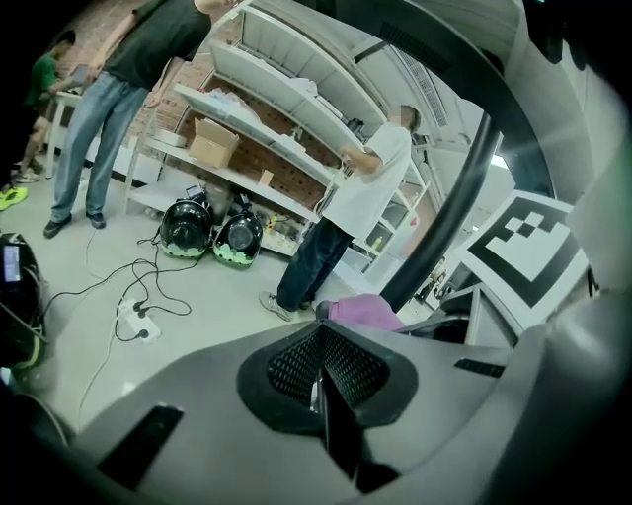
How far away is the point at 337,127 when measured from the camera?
3.645 feet

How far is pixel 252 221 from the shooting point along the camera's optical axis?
104.9cm

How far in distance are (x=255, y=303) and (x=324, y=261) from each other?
1.760 ft

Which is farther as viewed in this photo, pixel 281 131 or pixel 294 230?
pixel 294 230

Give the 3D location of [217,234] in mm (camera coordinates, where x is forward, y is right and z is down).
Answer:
(1007, -753, -110)

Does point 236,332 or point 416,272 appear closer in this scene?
point 416,272

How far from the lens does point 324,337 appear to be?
97 mm

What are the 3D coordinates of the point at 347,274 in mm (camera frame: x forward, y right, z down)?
(1311, 269, 233)

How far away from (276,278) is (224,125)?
1.665 metres

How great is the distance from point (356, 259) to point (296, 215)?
3.475 feet

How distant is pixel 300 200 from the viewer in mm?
1968

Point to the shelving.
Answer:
[277, 90]

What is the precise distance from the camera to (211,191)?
3.298 feet

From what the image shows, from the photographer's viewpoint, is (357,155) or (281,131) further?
(281,131)

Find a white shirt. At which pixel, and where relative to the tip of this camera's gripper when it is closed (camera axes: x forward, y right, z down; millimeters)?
(360,198), offset (599, 211, -304)

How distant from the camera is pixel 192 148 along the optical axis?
0.673 meters

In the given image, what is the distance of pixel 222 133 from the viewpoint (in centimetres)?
68.6

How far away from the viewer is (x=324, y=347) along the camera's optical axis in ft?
0.316
